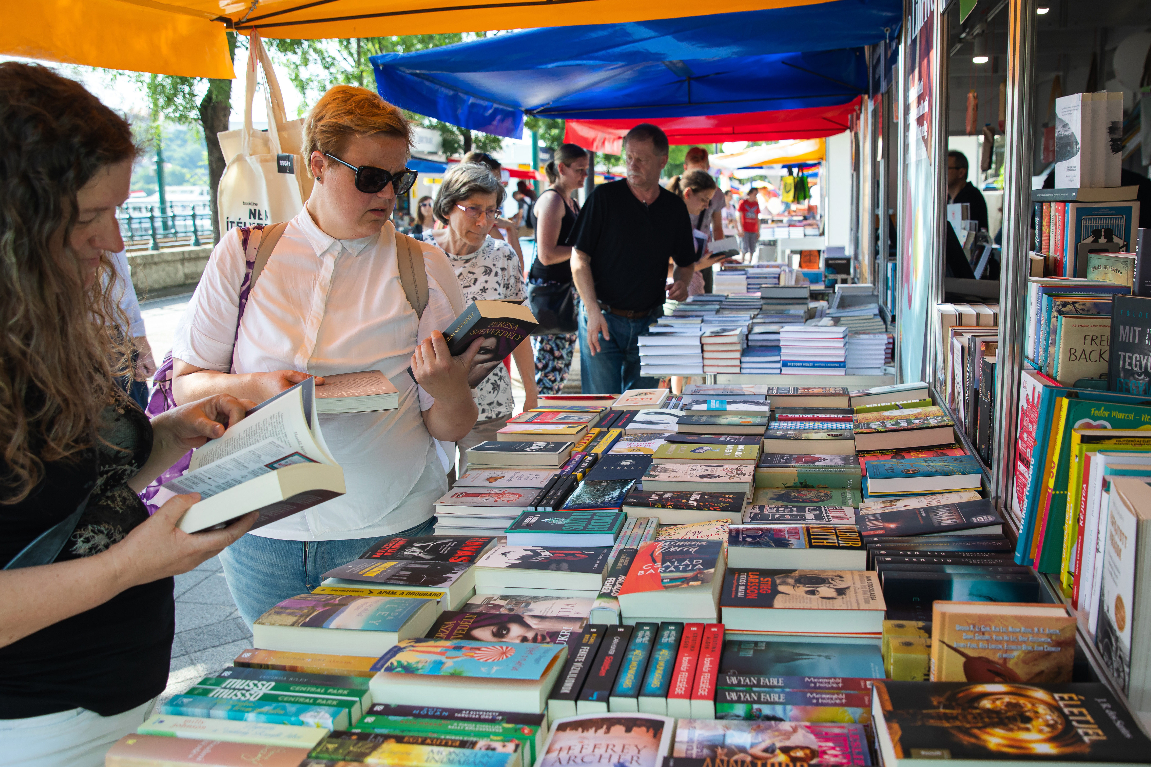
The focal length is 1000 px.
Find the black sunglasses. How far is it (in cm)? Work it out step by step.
Pixel: (377, 178)
Edges: (321, 153), (414, 184)
Size in pixels = sqrt((414 - 321)^2 + (184 - 153)^2) = 98 px
Real size: about 14.5 cm
Distance = focal length * real size / size in pixels = 1000 * 14.5 / 98 = 148.0 cm
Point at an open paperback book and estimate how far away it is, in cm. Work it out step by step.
Pixel: (263, 466)
Edges: (180, 520), (320, 431)
Size in pixels = sqrt((320 - 180)^2 + (520 - 431)^2) = 166 px
Real size: about 17.0 cm
Distance = focal length * real size / size in pixels = 1000 * 17.0 / 166 = 102.4 cm
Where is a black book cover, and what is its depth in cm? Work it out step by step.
Pixel: (1012, 722)
Edges: (884, 714), (1148, 736)
Size in pixels = sqrt((1148 - 884)^2 + (736 - 714)^2) = 265 px
Real size: about 23.7 cm
Distance = focal length * real size / size in pixels = 1000 * 23.7 / 265 = 89.4 cm
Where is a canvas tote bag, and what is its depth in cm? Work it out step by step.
Pixel: (261, 157)
Edges: (257, 33), (259, 224)
Size in pixels = sqrt((259 - 257)^2 + (224 - 33)^2) = 191 px
Real size: about 43.6 cm
Distance = focal length * real size / size in pixels = 1000 * 43.6 / 191 = 228.3 cm
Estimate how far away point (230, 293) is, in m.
1.491
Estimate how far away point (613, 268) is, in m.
3.250
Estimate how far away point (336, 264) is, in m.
1.535
